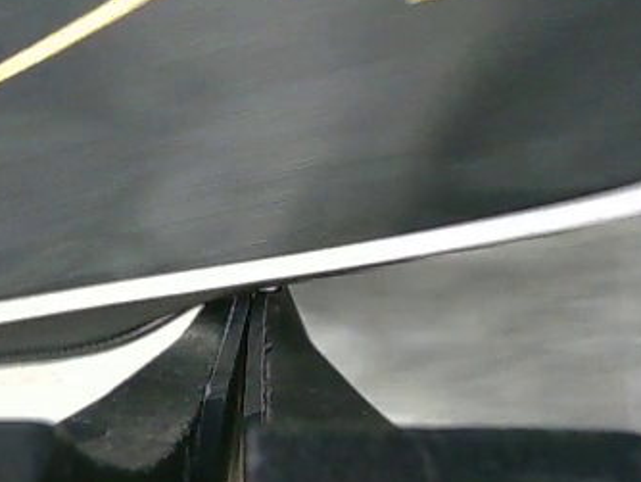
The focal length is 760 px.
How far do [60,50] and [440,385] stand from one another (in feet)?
0.342

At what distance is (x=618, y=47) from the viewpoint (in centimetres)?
12.9

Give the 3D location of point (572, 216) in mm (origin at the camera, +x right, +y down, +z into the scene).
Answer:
(45, -5, 137)

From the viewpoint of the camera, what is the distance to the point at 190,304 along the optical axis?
0.158 meters

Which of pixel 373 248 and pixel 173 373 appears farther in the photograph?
pixel 373 248

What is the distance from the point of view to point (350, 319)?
0.155 meters

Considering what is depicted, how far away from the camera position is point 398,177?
141mm

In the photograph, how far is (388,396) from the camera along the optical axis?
6.26 inches

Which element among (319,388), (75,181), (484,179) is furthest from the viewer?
(75,181)

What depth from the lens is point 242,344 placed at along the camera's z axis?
105 millimetres

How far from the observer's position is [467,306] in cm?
14.8

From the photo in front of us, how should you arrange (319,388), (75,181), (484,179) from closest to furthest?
(319,388), (484,179), (75,181)

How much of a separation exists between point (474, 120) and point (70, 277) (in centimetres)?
9.1

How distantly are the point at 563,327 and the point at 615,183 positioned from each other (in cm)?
2.9

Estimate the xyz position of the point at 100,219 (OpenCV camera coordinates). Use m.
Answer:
(-0.047, -0.005, 0.159)

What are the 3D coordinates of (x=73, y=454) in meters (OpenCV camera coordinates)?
(-0.013, 0.011, 0.039)

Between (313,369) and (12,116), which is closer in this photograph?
(313,369)

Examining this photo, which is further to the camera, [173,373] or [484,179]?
[484,179]

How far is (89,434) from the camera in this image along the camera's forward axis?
7.1 centimetres

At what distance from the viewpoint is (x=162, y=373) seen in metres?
0.093
